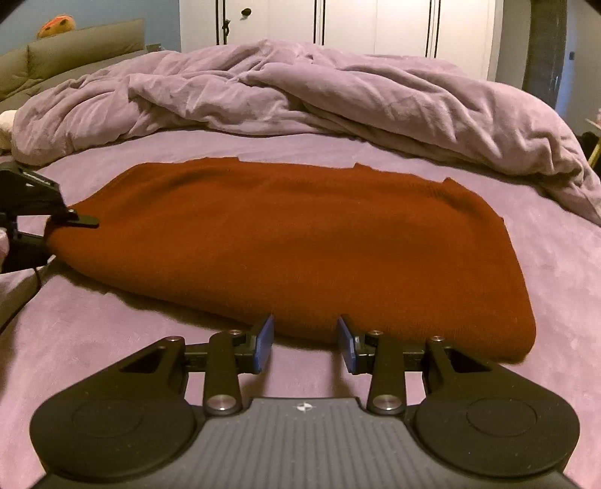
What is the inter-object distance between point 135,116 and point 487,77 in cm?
212.5

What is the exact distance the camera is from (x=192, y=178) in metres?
0.322

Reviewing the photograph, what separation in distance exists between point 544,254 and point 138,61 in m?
1.286

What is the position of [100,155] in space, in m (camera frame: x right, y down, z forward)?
(-0.485, -0.233, 0.507)

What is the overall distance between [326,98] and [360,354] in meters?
0.488

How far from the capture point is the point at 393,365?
0.241 feet

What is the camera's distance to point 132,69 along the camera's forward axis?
72.6 centimetres

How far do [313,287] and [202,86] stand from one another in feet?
1.942

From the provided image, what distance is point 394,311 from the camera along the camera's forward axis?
0.176m

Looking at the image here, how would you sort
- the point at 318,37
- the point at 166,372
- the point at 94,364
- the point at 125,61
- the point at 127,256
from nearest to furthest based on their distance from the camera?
the point at 166,372, the point at 94,364, the point at 127,256, the point at 125,61, the point at 318,37

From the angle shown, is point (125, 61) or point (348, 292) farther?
point (125, 61)

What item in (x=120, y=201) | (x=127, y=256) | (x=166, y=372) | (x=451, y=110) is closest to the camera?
(x=166, y=372)

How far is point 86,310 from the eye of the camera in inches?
7.40

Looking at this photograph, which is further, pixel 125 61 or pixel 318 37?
pixel 318 37

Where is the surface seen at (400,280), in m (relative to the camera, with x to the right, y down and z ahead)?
(0.070, 0.020, 0.198)

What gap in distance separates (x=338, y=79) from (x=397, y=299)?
0.439 meters

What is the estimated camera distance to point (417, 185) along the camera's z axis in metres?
0.314

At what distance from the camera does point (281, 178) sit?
312 millimetres

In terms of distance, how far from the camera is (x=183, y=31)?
1.687m

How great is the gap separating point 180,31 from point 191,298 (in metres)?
2.682

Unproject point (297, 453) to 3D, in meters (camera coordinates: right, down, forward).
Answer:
(-0.001, 0.037, 0.043)

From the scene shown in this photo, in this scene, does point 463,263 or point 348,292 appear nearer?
point 348,292

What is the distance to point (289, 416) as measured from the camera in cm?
5.3
